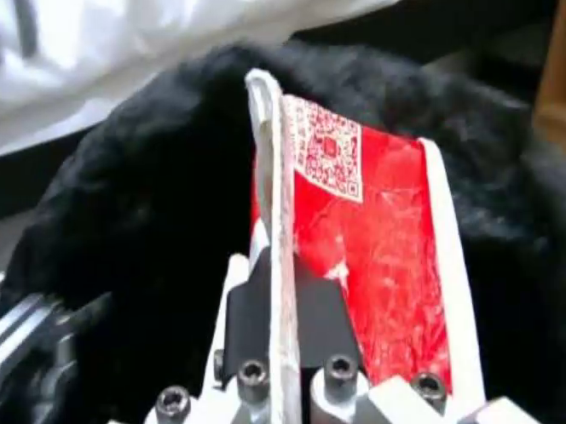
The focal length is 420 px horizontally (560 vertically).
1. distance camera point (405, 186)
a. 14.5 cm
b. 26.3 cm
a
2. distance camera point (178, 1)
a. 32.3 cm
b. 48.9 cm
b
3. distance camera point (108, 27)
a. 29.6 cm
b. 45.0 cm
b
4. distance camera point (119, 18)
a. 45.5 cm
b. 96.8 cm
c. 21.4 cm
a
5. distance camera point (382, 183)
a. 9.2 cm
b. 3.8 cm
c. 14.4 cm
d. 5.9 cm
c
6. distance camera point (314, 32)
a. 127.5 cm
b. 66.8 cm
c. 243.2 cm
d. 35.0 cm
b
